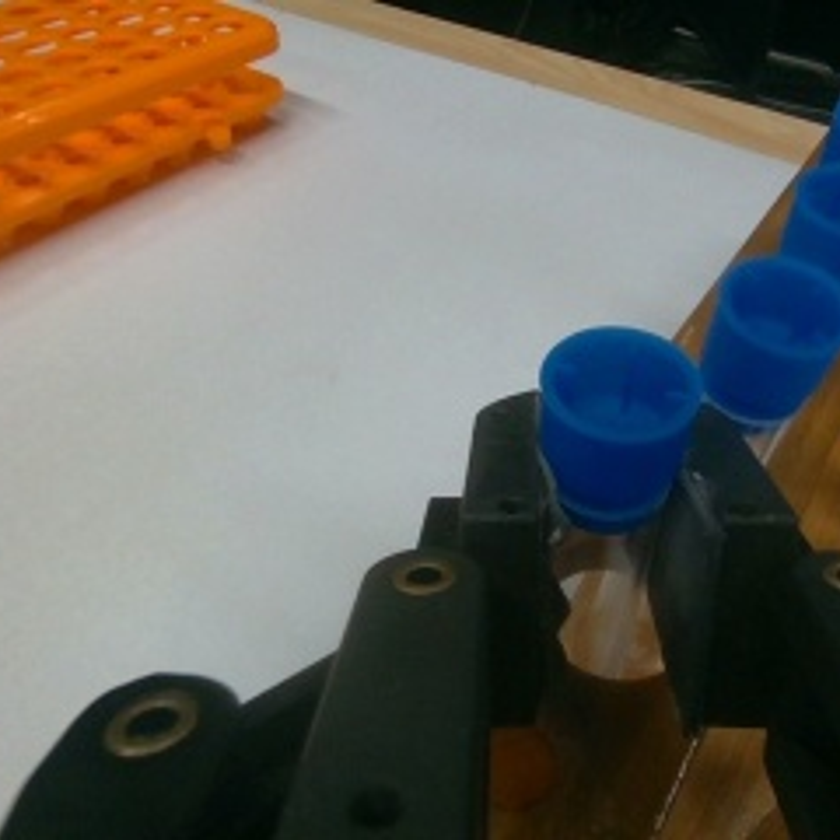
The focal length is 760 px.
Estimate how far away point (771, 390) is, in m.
0.08
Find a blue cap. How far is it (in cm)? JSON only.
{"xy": [621, 383], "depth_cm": 8.6}
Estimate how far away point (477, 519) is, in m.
0.08
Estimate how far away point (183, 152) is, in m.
0.35
